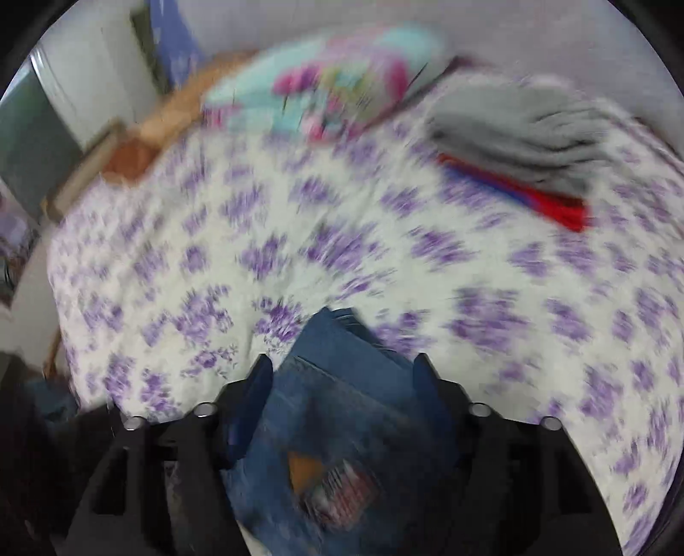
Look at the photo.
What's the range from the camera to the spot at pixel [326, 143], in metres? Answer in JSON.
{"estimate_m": 0.332}

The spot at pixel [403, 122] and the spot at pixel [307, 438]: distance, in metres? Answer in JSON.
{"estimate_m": 0.434}

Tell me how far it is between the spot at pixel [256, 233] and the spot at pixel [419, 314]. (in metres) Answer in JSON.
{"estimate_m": 0.188}

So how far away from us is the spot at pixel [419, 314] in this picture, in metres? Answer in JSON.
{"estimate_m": 0.215}

